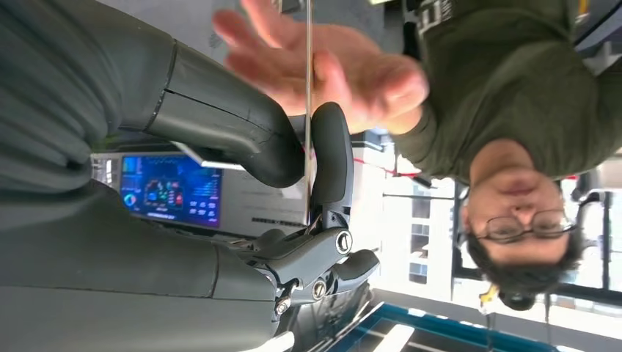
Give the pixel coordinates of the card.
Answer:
[308, 88]

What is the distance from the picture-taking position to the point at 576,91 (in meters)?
0.51
